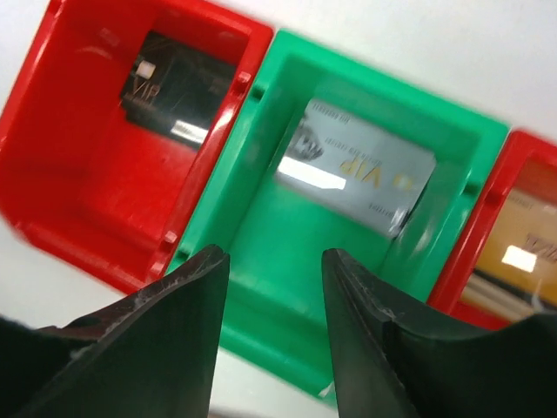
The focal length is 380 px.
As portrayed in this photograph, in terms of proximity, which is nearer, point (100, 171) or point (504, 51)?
point (504, 51)

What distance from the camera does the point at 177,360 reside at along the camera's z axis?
81 millimetres

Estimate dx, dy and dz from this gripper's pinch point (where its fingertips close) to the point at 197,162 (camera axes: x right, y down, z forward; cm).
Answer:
(-3.9, -4.1, 3.9)

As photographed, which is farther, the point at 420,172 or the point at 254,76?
the point at 420,172

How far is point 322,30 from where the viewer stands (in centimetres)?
25.7

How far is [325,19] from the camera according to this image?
0.257 m

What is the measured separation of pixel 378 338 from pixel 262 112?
5.37 inches

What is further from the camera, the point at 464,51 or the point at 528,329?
the point at 464,51

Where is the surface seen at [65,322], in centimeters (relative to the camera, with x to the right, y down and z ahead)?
(-16.0, 8.5, 28.1)

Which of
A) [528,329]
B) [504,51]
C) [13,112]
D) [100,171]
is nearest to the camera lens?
[528,329]

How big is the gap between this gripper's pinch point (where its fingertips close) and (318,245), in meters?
0.110

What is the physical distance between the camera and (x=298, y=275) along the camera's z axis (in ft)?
0.845

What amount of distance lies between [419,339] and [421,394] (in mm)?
11

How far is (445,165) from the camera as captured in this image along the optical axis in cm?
21.6

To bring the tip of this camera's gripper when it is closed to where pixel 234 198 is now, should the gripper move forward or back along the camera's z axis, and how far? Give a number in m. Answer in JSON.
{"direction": "forward", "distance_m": 0.061}

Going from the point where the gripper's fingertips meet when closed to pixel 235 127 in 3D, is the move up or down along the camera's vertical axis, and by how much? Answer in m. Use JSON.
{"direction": "up", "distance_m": 0.058}

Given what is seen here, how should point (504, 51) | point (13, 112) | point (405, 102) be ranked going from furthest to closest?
1. point (504, 51)
2. point (13, 112)
3. point (405, 102)

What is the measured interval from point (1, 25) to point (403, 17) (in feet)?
0.988

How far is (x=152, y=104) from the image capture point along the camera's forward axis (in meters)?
0.255

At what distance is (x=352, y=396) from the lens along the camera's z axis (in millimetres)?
96

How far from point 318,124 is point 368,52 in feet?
0.212

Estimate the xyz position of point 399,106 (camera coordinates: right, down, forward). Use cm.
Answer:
(6.0, -5.0, 18.3)

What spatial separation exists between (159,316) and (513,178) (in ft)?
0.532

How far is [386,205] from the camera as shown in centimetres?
23.6

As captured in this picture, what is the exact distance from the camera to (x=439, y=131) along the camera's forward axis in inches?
7.41

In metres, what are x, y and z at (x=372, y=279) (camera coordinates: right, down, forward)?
(0.026, 0.019, 0.103)

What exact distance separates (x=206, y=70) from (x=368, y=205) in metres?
0.139
